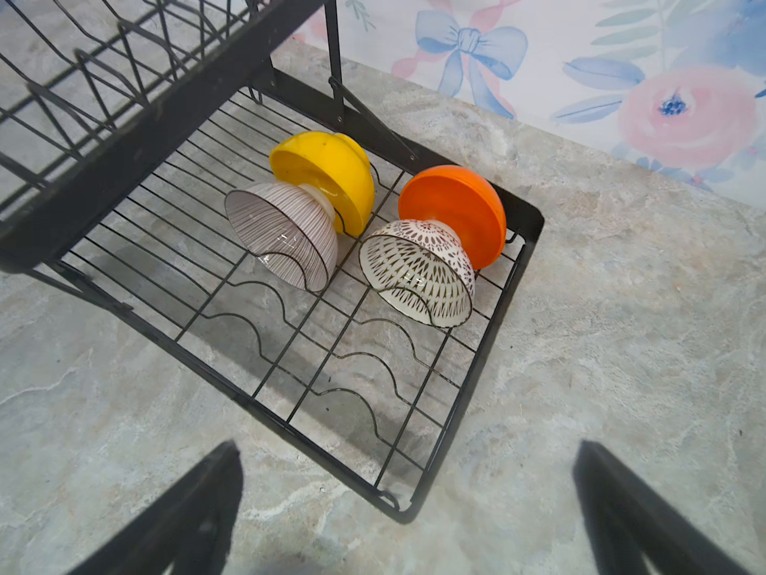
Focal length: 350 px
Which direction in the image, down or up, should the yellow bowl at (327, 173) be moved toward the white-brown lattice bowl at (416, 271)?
down
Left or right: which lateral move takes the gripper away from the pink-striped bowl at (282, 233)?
right
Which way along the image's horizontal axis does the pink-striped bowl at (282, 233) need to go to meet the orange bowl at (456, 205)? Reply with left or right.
right
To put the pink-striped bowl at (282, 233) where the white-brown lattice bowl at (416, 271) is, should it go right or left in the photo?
right
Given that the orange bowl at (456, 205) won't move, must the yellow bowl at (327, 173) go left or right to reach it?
right
